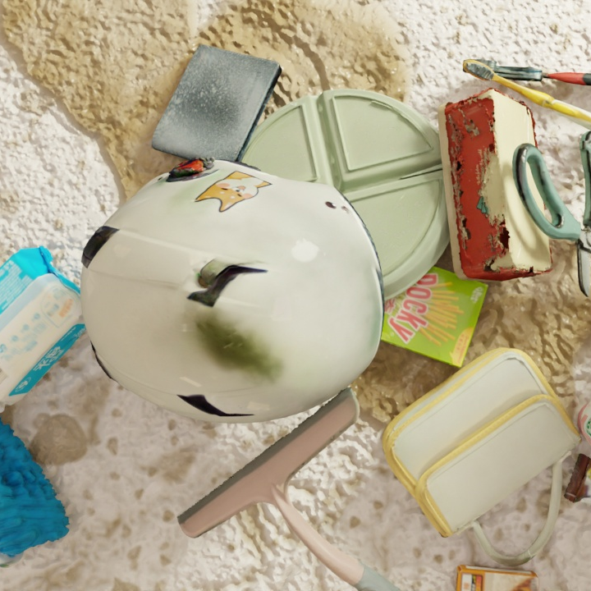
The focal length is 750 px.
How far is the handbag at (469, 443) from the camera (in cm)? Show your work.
Edges: (425, 393), (538, 553)
Actual span ≈ 18.1 cm
Span in pixels = √((538 − 425)² + (553 − 393)²) = 196 px
Depth = focal length × actual span / span in pixels = 750 × 18.1 / 196 = 69.3 cm
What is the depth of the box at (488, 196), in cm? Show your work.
Edges: (484, 90), (505, 280)
Actual span ≈ 17.6 cm
Span in pixels = √((505 − 484)² + (280 − 90)²) = 191 px
Depth = focal length × actual span / span in pixels = 750 × 17.6 / 191 = 69.1 cm
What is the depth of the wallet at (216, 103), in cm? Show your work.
Edges: (241, 54), (190, 159)
Actual span ≈ 11.5 cm
Span in pixels = √((241 − 190)² + (159 − 54)²) = 117 px
Depth = focal length × actual span / span in pixels = 750 × 11.5 / 117 = 73.7 cm
